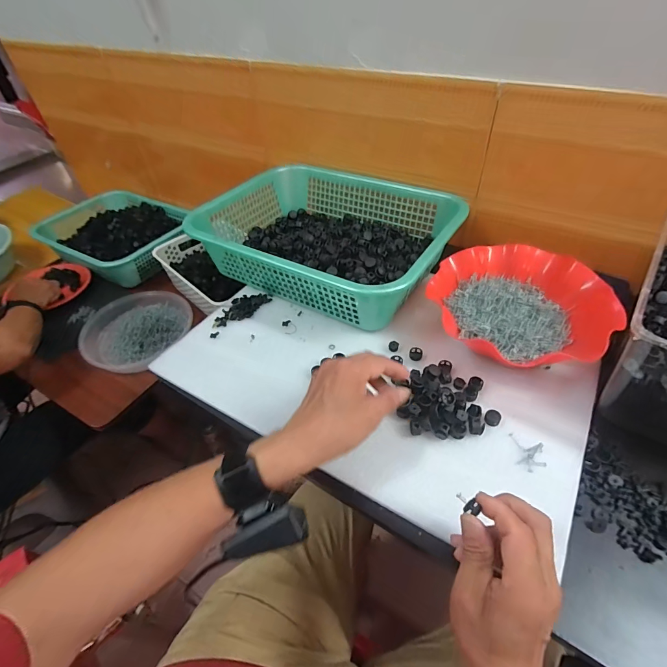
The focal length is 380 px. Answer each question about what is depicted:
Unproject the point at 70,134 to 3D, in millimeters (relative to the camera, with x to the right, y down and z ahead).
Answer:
(-803, -607, 1188)

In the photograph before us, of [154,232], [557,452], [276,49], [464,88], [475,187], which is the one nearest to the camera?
[557,452]

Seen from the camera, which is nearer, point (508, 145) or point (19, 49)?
point (508, 145)

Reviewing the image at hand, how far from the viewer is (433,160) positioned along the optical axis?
2.222 feet

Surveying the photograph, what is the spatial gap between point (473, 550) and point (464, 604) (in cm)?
3.6

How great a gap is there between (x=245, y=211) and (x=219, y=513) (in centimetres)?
54.3

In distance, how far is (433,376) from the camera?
454 mm

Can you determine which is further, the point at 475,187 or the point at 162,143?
the point at 162,143

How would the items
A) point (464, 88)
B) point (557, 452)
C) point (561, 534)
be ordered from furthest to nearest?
point (464, 88)
point (557, 452)
point (561, 534)

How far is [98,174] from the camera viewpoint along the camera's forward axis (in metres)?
1.231

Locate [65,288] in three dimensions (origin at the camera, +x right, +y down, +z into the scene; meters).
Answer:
(-0.681, -0.114, 0.981)

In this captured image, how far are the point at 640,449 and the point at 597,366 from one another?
0.353 ft

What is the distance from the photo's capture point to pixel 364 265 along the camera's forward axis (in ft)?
1.802

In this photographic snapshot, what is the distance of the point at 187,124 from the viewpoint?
116.4 cm

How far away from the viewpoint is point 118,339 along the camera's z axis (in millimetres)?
855

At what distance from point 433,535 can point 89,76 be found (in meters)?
1.285

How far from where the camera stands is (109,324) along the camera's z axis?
0.908 m

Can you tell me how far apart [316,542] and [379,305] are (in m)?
0.345

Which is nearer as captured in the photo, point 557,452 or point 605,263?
point 557,452

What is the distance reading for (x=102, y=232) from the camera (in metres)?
1.140

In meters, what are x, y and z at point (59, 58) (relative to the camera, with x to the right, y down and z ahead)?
(-0.678, -0.679, 0.966)

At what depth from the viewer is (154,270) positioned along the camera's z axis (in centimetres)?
103.9

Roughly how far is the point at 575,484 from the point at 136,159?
54.44 inches
